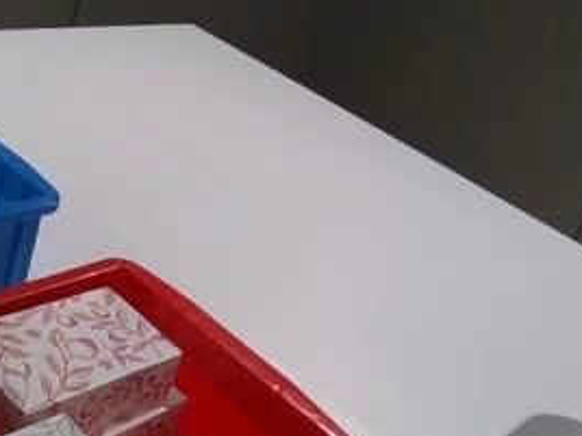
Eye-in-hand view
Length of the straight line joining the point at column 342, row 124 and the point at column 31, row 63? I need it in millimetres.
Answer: 337mm
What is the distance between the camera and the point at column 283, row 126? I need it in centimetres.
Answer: 91.7cm
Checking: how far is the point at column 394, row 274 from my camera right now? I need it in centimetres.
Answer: 75.7cm
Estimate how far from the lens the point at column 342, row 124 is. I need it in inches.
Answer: 37.6in
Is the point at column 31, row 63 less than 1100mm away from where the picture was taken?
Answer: Yes
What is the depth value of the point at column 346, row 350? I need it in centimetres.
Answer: 64.9cm
